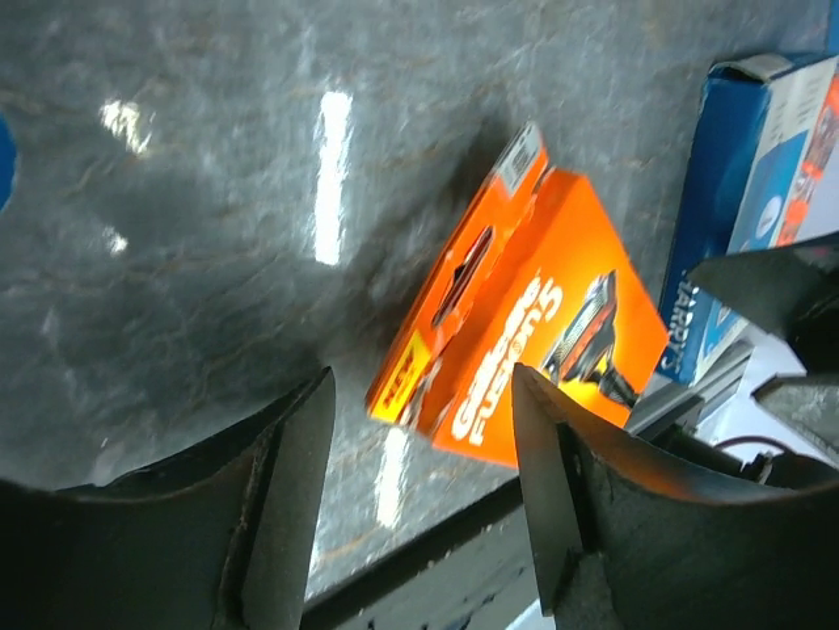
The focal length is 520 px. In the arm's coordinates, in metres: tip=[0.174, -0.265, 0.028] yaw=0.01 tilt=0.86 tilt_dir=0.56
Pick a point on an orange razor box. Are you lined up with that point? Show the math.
Orange razor box: at (538, 330)
Where the gripper would land, going straight down: (409, 374)
Error right in the image ≈ 0.058 m
Error up in the image ≈ -0.006 m (measured parallel to the ground, though from here the point appears above the landing spot)
Image right, in the arm's axes = (cos(yaw), sin(yaw)) = (cos(0.01), sin(0.01)) = (1.000, 0.010)
Image up, in the arm's axes = (-sin(yaw), cos(yaw)) = (-0.010, 1.000)
Move = error right × image right + error up × image up = 0.058 × (1.000, 0.010) + (-0.006) × (-0.010, 1.000) = (0.058, -0.005) m
Target = tip + move = (0.174, -0.265) + (0.058, -0.005) = (0.232, -0.270) m
Distance to move = √(0.058² + (-0.005)²) = 0.058 m
Lined up (within 0.02 m)? 0.058 ≥ 0.02, so no
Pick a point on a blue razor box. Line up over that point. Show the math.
Blue razor box: at (774, 172)
Where the gripper would land, going straight down: (409, 374)
Error right in the image ≈ 0.282 m
Error up in the image ≈ 0.021 m
Image right, in the arm's axes = (cos(yaw), sin(yaw)) = (cos(0.01), sin(0.01)) = (1.000, 0.010)
Image up, in the arm's axes = (-sin(yaw), cos(yaw)) = (-0.010, 1.000)
Move = error right × image right + error up × image up = 0.282 × (1.000, 0.010) + 0.021 × (-0.010, 1.000) = (0.282, 0.024) m
Target = tip + move = (0.174, -0.265) + (0.282, 0.024) = (0.456, -0.241) m
Distance to move = √(0.282² + 0.024²) = 0.283 m
Lined up before moving (within 0.02 m)? 0.283 ≥ 0.02, so no
